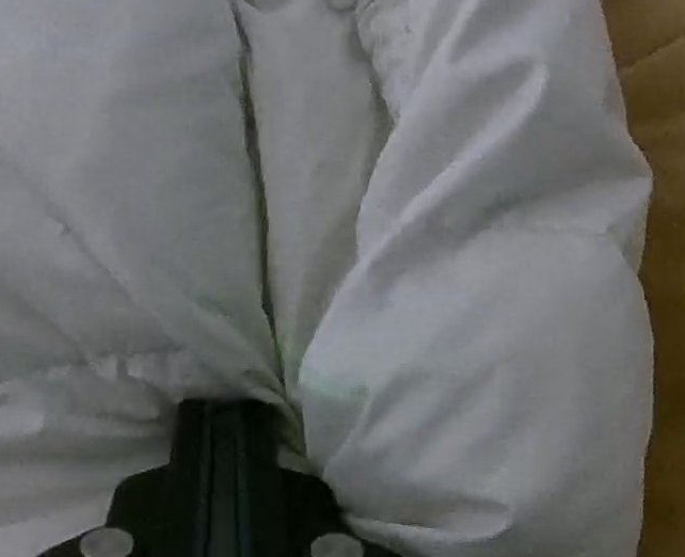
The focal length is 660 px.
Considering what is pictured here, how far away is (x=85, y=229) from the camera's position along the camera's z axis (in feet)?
0.387

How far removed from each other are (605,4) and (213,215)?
0.151m

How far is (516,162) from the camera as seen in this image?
10.1 centimetres

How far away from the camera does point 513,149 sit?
0.328 ft

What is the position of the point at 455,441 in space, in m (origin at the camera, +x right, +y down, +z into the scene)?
(0.016, 0.023, 0.091)

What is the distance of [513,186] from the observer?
10.2 centimetres

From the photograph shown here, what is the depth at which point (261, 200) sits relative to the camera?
0.124 metres

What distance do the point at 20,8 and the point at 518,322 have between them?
0.414ft

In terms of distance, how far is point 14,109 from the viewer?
125 mm

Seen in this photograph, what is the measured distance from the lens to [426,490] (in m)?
0.091

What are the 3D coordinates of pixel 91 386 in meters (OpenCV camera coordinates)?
(-0.048, 0.021, 0.119)

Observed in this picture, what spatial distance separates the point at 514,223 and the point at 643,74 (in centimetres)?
11.2

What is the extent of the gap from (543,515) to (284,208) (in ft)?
0.231

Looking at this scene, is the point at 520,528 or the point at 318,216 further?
the point at 318,216

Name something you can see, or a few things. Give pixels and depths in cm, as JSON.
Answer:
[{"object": "white padded jacket", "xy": [44, 191], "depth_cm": 12.1}]

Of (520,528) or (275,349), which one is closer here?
(520,528)

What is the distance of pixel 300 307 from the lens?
11.7 centimetres

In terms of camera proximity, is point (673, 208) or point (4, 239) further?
point (673, 208)
